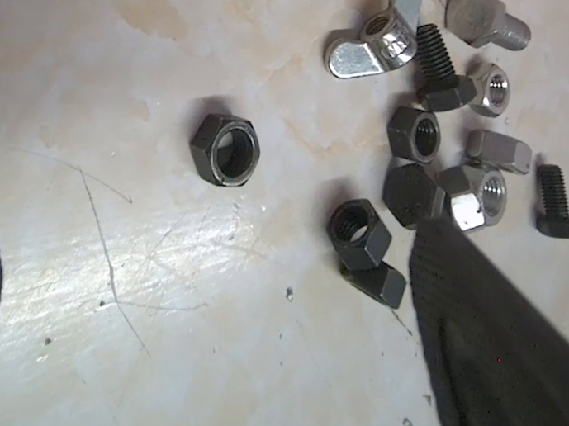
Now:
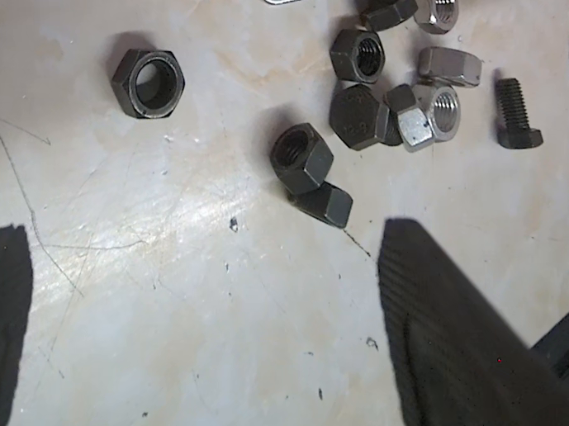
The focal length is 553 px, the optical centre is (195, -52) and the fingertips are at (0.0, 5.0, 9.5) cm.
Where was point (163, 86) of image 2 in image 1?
[236, 153]
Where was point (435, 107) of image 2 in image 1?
[483, 191]
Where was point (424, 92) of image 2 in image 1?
[474, 175]
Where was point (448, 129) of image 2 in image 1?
[494, 213]
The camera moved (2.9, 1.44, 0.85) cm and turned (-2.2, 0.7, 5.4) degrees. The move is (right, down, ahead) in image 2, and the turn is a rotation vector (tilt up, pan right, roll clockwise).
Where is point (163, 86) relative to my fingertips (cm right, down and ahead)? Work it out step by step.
Match in image 1: (236, 153)
Lens distortion: small
With the camera's turn undone = (236, 153) rotated by (2.2, -0.7, -5.4) degrees = (247, 125)
Shift in x = 247 - 163 = 84 px
Pixels from centre = 247 - 195 = 52 px
Depth = (focal length * move right - pixels from centre * move ahead) / shift = (553 * 2.9 - 52 * 0.85) / 84 = (1603.7 - 44.2) / 84 = 1559.5 / 84 = 18.6 cm
Right of the camera: about -1.1 cm
Down from the camera: about 4.3 cm
From the fingertips = (right, down, depth) - fingertips = (-1.1, 4.3, 18.6) - (0.0, 5.0, 9.5) = (-1.1, -0.7, 9.1) cm
Between the fingers? no
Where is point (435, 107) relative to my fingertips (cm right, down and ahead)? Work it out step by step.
Match in image 1: (483, 191)
Lens distortion: small
With the camera's turn undone = (483, 191) rotated by (2.2, -0.7, -5.4) degrees = (490, 138)
Shift in x = 490 - 435 = 55 px
Pixels from centre = 490 - 195 = 295 px
Depth = (focal length * move right - pixels from centre * move ahead) / shift = (553 * 2.9 - 295 * 0.85) / 55 = (1603.7 - 250.75) / 55 = 1352.95 / 55 = 24.6 cm
Right of the camera: about 10.6 cm
Down from the camera: about 6.6 cm
From the fingertips = (right, down, depth) - fingertips = (10.6, 6.6, 24.6) - (0.0, 5.0, 9.5) = (10.6, 1.6, 15.1) cm
Between the fingers? no
